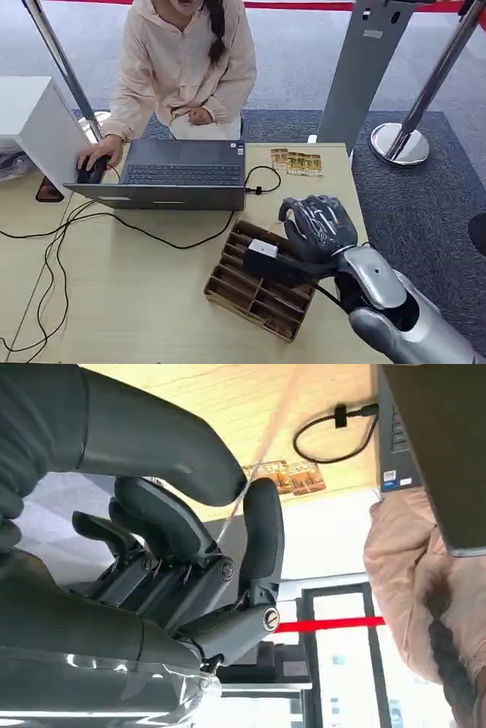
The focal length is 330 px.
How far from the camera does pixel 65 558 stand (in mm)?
2740

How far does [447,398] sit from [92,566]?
3.12 meters

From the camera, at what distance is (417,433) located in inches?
8.07

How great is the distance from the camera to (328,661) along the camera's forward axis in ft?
10.62

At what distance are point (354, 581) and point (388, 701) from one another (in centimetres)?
112.5

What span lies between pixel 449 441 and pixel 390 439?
0.24m

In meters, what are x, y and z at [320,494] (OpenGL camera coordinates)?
(0.131, 0.086, -0.554)

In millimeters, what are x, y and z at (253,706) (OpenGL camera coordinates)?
(102, -1644, -3328)

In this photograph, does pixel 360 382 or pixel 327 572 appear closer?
pixel 360 382

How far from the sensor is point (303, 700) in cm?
309.0

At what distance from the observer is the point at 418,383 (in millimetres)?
233

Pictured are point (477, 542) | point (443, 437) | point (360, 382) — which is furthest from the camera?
point (360, 382)

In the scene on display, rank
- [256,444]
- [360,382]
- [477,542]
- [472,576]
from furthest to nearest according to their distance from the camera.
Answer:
1. [472,576]
2. [256,444]
3. [360,382]
4. [477,542]

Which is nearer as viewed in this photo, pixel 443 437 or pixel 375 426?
pixel 443 437

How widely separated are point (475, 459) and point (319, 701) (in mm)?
3312

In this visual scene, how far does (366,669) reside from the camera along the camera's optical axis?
3.09 metres

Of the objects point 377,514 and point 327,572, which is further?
point 327,572

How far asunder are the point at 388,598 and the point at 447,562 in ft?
0.53

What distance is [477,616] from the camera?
2.352 feet

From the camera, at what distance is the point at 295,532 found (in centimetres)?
229.2

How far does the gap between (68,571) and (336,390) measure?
3229 millimetres

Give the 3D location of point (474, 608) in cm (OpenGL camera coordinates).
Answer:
(51.9, -14.1, -72.4)

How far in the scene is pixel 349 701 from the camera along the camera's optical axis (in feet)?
9.91
